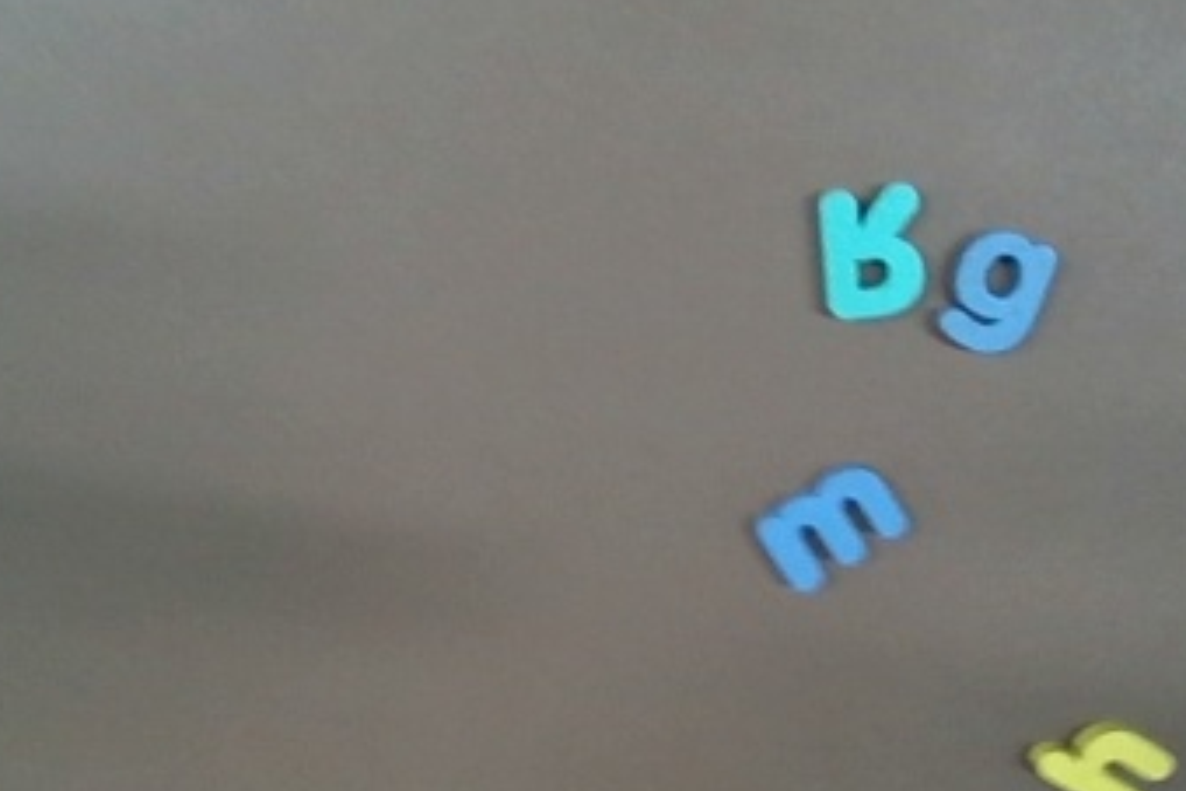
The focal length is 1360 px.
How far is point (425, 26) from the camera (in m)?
0.36
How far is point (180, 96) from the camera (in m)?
0.36
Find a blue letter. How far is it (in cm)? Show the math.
Location: (988, 320)
Endpoints: (974, 352), (1017, 237)
Size in the image = sqrt((1017 - 974)^2 + (352 - 237)^2) = 123 px
Actual size ≈ 3.2 cm
Distance from the camera = focal length * actual size / size in the image = 1360 * 3.2 / 123 = 35.4 cm
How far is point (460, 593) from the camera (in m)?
0.39
